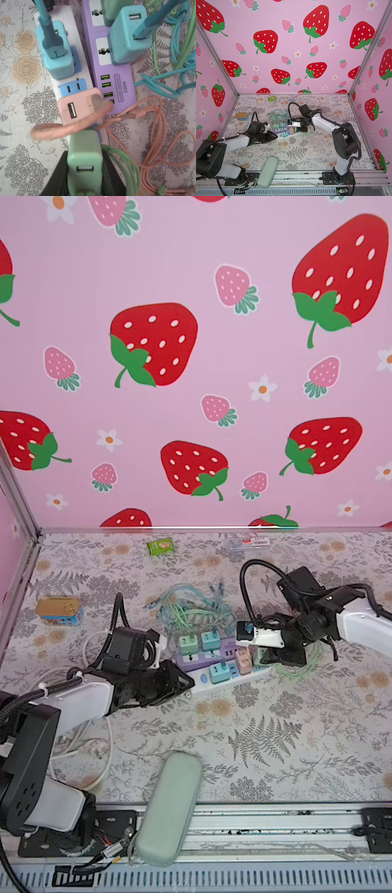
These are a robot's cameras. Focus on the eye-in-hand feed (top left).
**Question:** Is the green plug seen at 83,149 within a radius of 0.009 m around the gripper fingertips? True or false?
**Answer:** false

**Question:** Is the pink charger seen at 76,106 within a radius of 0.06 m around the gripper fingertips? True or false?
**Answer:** true

